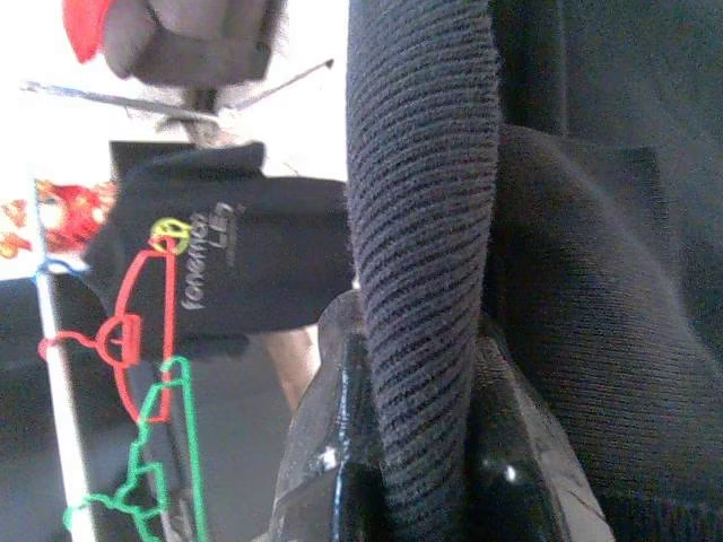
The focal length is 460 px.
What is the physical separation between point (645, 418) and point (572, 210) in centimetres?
4.1

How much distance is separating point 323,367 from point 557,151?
6.8 centimetres

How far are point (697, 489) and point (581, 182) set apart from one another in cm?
6.0

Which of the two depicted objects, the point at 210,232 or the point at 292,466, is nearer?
the point at 292,466

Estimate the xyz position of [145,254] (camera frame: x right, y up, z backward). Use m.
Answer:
(-0.384, 0.030, -0.799)

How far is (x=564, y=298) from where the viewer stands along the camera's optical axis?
88 mm

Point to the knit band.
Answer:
(425, 282)

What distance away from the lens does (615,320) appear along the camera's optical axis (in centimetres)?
8.6

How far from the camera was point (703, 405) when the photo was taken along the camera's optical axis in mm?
84

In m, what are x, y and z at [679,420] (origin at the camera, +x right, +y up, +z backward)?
(0.056, -0.027, -0.082)

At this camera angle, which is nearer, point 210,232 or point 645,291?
point 645,291

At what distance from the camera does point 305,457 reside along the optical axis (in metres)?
0.062

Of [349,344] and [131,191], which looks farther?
[131,191]

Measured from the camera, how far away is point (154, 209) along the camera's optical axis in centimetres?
81.1

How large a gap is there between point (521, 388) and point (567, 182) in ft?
0.161

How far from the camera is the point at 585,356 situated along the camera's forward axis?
0.085 metres

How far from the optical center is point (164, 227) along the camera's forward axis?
82.1 centimetres

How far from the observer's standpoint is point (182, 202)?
82.8 cm
